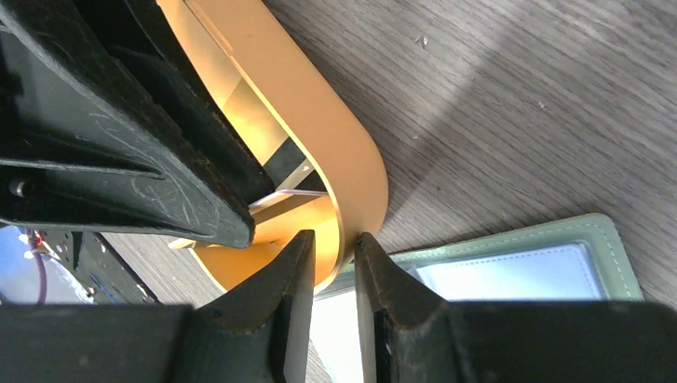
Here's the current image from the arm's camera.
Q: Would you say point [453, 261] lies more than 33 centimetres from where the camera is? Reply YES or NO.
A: NO
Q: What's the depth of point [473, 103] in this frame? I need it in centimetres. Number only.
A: 13.9
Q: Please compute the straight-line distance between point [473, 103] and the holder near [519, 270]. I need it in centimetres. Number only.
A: 6.2
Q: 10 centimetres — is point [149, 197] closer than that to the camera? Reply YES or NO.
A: NO
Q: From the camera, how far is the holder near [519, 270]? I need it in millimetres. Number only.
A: 144
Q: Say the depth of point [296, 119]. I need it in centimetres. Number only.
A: 13.7
